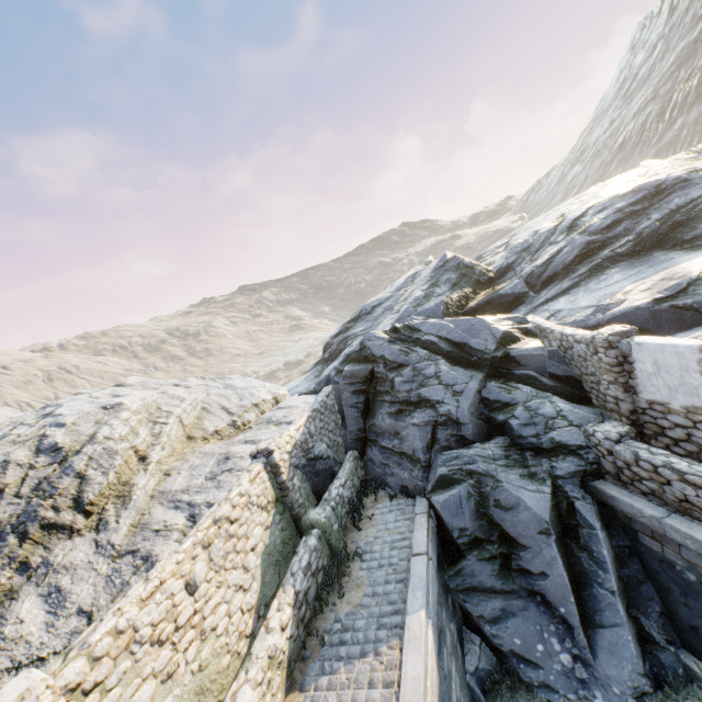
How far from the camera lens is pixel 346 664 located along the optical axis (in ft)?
20.3

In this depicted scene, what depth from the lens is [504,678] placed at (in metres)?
7.81

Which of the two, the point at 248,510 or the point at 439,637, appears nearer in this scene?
the point at 439,637

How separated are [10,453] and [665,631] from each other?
18.7m

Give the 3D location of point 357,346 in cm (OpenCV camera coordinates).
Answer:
(23, -19, 1349)

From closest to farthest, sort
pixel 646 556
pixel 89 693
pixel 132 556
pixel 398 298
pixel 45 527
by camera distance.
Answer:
pixel 89 693 < pixel 646 556 < pixel 132 556 < pixel 45 527 < pixel 398 298

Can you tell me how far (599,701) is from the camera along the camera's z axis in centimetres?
698

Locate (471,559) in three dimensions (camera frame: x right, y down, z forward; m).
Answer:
(2.84, 4.94, 8.30)

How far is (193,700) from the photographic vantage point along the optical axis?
5.43 meters

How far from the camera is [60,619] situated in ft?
23.4

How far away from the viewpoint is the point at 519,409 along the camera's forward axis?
950 centimetres

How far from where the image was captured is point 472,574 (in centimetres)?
824

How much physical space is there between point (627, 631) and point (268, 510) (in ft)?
25.6

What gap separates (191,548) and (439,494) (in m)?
5.79

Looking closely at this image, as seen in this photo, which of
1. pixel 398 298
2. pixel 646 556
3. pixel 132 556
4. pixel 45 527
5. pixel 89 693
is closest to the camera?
pixel 89 693

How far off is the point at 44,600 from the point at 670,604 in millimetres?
13143

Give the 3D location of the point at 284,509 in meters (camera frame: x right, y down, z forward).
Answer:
(-1.72, 4.11, 9.11)

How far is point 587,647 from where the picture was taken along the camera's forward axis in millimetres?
7211

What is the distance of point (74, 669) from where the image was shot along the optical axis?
4.25 m

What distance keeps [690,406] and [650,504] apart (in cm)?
210

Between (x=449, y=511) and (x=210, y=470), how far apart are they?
299 inches

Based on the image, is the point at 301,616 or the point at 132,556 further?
the point at 132,556

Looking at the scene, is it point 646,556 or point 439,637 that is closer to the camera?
point 439,637
